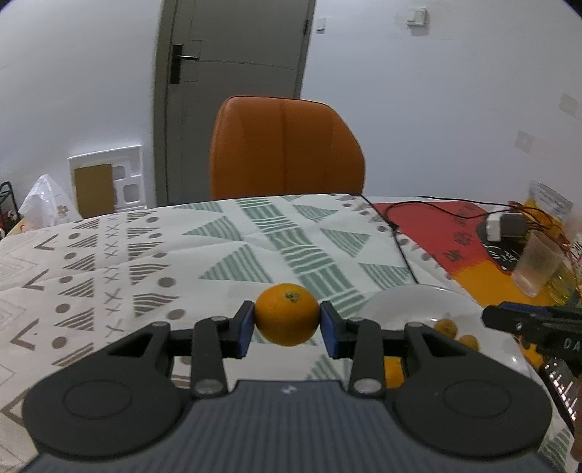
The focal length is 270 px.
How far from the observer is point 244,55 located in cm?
125.1

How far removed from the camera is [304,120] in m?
0.71

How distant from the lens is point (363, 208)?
47.4cm

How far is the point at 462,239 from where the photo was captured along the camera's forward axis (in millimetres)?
466

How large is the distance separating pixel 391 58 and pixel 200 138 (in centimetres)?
110.5

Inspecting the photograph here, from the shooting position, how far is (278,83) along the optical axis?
4.709 ft

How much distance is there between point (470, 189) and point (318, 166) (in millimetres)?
512

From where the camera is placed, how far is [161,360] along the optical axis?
0.07 meters

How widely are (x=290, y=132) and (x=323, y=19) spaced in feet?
3.64

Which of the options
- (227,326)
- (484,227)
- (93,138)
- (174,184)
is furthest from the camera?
(174,184)

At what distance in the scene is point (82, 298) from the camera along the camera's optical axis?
21.8 centimetres

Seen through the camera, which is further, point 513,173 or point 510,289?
point 513,173

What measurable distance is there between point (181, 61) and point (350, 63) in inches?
34.72

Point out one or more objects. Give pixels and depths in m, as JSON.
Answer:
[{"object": "white plate", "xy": [400, 302], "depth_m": 0.247}, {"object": "desk", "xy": [109, 262], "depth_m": 0.268}]

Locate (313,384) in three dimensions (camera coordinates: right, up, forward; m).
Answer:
(0.006, -0.035, 0.060)

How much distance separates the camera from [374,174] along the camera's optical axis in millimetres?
1134

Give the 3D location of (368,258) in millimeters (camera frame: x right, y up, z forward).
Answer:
(107, -20, 350)

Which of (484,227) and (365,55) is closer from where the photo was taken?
(484,227)
